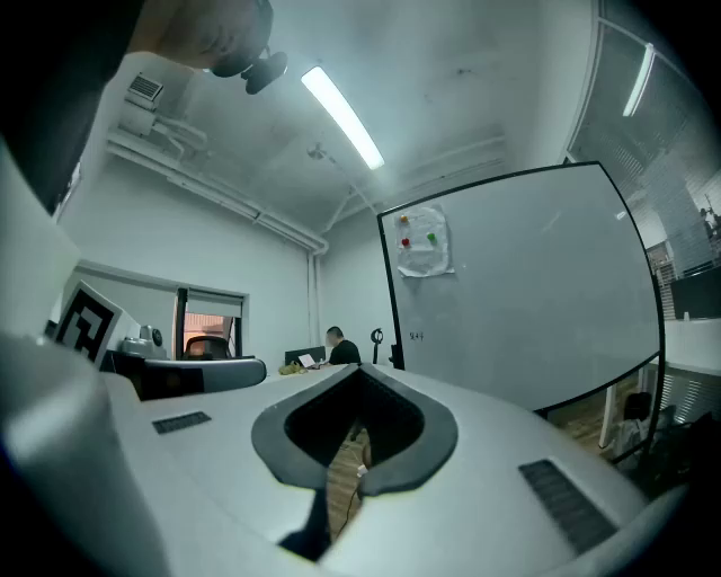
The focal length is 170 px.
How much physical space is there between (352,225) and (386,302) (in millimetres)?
1604

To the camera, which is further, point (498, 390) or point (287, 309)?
point (287, 309)

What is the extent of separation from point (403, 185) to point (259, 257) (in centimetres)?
257.3

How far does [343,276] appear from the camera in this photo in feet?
9.813

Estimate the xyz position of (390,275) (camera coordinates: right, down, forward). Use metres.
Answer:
(0.115, -0.042, 0.665)

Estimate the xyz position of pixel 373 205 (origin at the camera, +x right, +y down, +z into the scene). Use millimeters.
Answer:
(209, -1383, 2764)

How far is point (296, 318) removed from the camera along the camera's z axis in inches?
102.16

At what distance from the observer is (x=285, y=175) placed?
87.87 inches

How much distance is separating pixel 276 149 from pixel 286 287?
2.035 m

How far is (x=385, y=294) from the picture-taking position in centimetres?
261.7

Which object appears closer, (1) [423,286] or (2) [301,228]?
(1) [423,286]

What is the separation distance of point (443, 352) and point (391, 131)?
8.536ft

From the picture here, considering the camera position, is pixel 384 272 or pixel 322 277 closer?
pixel 384 272

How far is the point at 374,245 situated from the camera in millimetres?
2862

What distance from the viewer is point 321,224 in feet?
10.041

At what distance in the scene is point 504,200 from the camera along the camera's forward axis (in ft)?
1.615

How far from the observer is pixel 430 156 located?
84.28 inches

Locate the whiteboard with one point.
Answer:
[531, 292]
